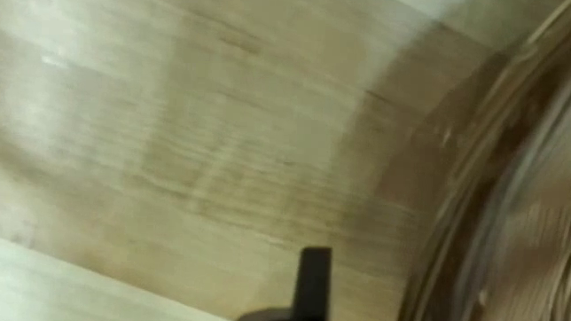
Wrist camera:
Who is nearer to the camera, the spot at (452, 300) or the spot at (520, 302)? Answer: The spot at (452, 300).
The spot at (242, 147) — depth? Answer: Its depth is about 190mm.
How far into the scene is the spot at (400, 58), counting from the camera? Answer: The spot at (400, 58) sits about 188mm away.
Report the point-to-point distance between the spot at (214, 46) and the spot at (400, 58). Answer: I'd say 52mm.
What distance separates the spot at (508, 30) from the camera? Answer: 187mm from the camera.
